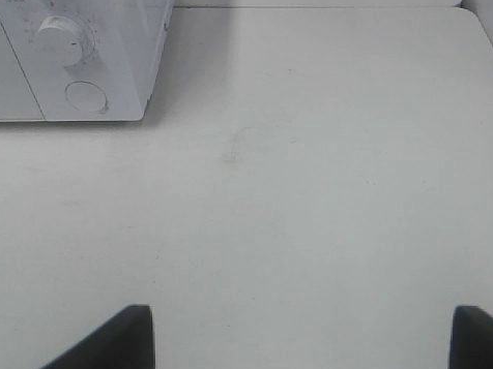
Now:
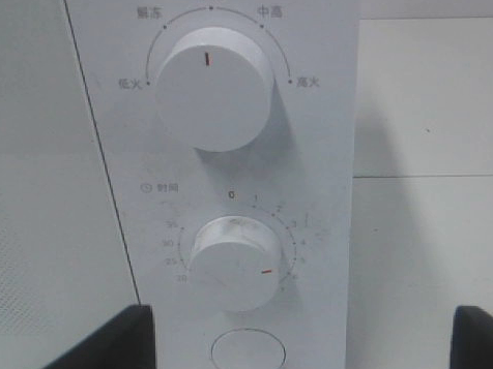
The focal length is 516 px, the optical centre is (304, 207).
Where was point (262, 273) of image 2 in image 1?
[72, 44]
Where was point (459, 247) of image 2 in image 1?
[250, 54]
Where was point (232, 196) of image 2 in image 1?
[52, 5]
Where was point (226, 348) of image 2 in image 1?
[73, 93]
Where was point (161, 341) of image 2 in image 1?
[36, 88]
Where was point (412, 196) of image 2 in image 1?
[234, 20]
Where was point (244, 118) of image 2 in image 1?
out of view
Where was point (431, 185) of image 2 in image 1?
[250, 13]
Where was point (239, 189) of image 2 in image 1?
[55, 1]
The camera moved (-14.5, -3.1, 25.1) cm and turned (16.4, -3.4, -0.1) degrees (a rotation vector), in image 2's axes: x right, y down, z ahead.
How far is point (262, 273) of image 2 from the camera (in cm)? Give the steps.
Same point in image 1: (72, 44)
Lens distortion: small
With the camera's turn undone = (72, 44) rotated by (-16.4, 3.4, 0.1) degrees = (118, 198)
Parallax in x = 118 − 262 = -144 px
Pixels from centre = 118 − 304 = -186 px
Depth = (focal length × move right − pixels from centre × move ahead) ÷ parallax = (516 × (-14.5) − (-186) × 25.1) ÷ (-144) = (-7482 − (-4668.6)) ÷ (-144) = -2813.4 ÷ (-144) = 19.5 cm
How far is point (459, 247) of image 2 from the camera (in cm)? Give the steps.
Same point in image 1: (250, 54)
Lens distortion: small
With the camera's turn undone = (250, 54) rotated by (-16.4, 3.4, 0.1) degrees = (283, 206)
Parallax in x = 283 − 459 = -176 px
Pixels from centre = 283 − 304 = -21 px
Depth = (focal length × move right − pixels from centre × move ahead) ÷ parallax = (516 × (-14.5) − (-21) × 25.1) ÷ (-176) = (-7482 − (-527.1)) ÷ (-176) = -6954.9 ÷ (-176) = 39.5 cm
